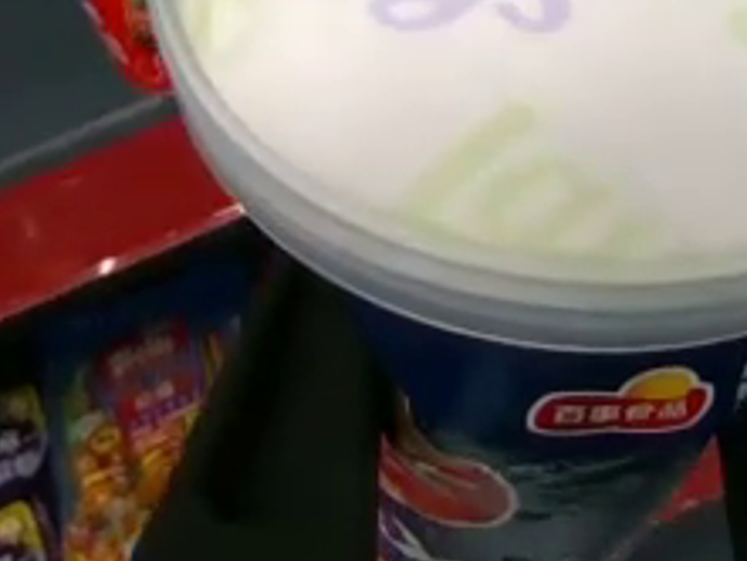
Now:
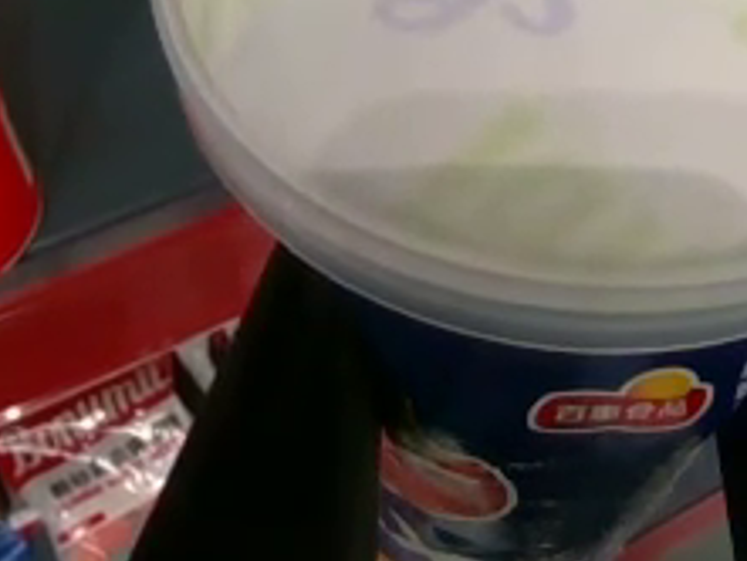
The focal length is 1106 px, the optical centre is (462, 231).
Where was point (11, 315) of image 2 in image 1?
hidden
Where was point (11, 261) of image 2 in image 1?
hidden
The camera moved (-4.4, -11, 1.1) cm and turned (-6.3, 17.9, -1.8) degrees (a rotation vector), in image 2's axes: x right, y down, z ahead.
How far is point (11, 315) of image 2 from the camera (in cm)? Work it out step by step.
Same point in image 1: hidden, so can't triangulate
Depth by eye ≈ 31.6 cm
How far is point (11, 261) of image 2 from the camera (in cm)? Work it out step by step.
Same point in image 1: hidden, so can't triangulate
Depth by eye ≈ 31.6 cm
